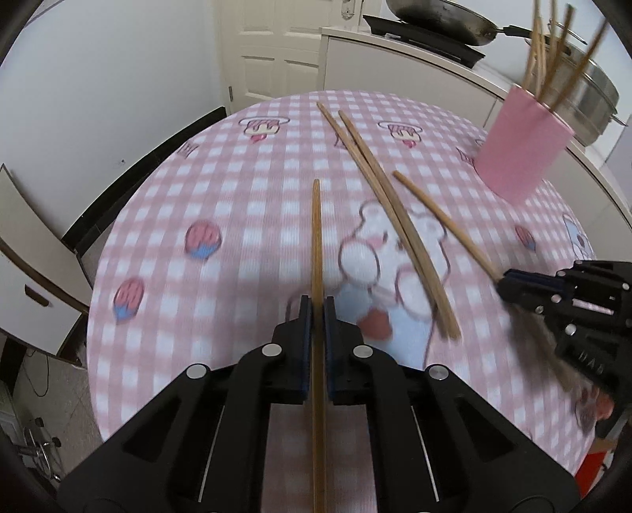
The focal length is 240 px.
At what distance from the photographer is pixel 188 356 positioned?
107 millimetres

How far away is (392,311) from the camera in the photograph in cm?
13.1

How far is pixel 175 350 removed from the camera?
0.11 metres

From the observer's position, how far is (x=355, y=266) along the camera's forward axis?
145 mm

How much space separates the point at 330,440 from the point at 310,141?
0.23 meters

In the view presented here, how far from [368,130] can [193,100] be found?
4.842ft

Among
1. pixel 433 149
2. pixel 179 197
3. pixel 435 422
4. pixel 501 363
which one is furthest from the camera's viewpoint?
pixel 433 149

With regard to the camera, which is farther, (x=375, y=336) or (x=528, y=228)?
(x=528, y=228)

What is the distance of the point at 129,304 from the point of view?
11.8cm

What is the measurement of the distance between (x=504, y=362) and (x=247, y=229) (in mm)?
194

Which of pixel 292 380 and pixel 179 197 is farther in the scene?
pixel 179 197

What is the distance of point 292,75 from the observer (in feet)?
3.38

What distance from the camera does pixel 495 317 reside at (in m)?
0.13

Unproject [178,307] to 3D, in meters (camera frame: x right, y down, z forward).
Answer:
(-0.081, 0.037, 0.122)

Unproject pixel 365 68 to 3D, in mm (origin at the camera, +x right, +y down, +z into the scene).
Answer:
(102, -379, 423)

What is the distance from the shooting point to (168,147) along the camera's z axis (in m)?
1.22

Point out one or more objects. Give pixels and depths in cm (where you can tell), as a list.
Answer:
- black wok (434,19)
- wooden chopstick (316,241): 15.1 cm
- white counter (395,59): 37.3 cm
- white door (276,47): 92.4 cm
- pink checked cloth (221,189): 17.4 cm
- pink cup (521,152)

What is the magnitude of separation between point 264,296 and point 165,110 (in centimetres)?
149.6
